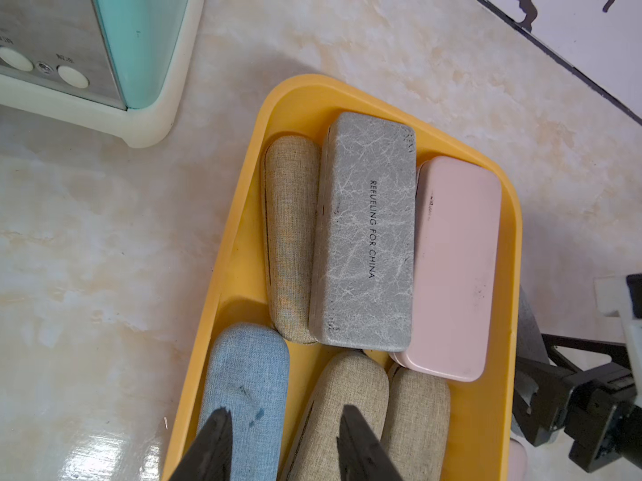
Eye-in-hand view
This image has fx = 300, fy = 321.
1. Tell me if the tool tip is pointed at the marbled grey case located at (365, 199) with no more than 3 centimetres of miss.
no
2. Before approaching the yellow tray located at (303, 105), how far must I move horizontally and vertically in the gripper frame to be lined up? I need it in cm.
Shift 1.7 centimetres to the right and 8.3 centimetres up.
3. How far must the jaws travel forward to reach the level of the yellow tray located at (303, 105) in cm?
18.4 centimetres forward.
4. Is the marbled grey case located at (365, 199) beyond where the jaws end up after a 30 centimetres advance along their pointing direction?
no
